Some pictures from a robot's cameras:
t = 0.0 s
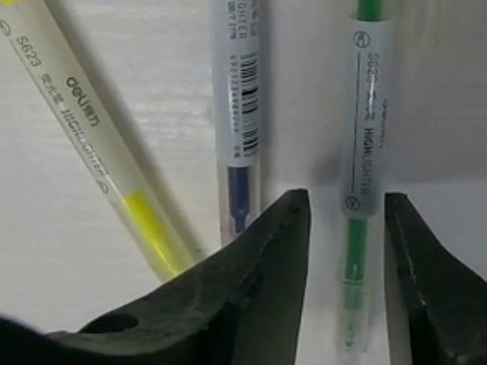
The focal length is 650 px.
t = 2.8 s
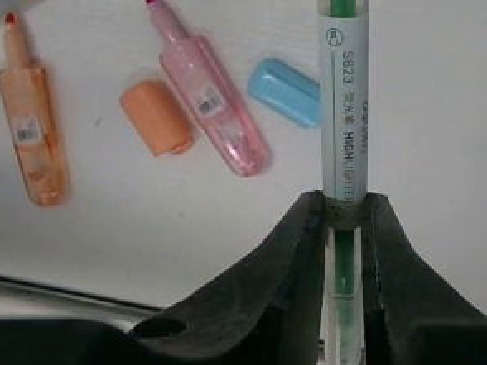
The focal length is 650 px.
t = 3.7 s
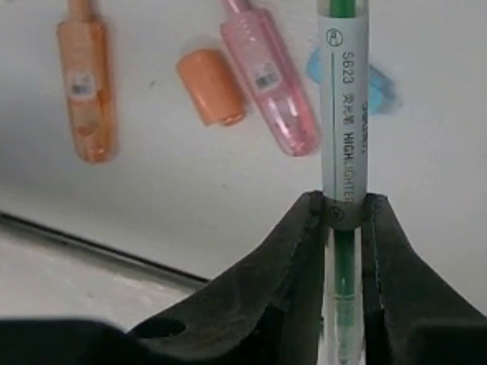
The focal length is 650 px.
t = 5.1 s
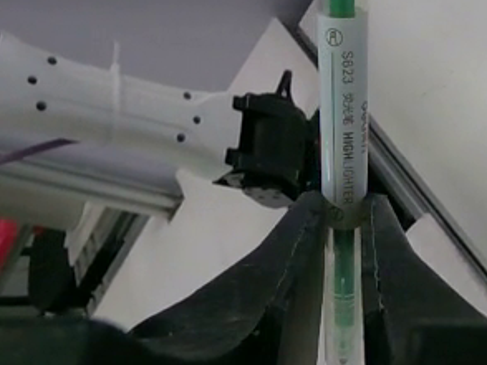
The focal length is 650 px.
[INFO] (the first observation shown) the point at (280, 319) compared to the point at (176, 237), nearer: the point at (280, 319)
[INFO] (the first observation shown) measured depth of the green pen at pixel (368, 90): 14 centimeters
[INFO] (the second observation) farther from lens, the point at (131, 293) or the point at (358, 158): the point at (131, 293)
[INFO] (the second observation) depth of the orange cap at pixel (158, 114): 37 centimeters
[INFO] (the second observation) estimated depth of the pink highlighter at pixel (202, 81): 36 centimeters
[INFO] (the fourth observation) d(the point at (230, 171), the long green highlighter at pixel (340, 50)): 42 centimeters
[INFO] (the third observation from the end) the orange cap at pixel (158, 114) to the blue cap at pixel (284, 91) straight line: 7 centimeters
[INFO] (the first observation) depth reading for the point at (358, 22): 13 centimeters
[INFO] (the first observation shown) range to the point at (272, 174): 16 centimeters
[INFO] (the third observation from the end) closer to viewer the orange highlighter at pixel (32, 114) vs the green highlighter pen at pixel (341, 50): the green highlighter pen
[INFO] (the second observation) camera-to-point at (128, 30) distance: 38 centimeters
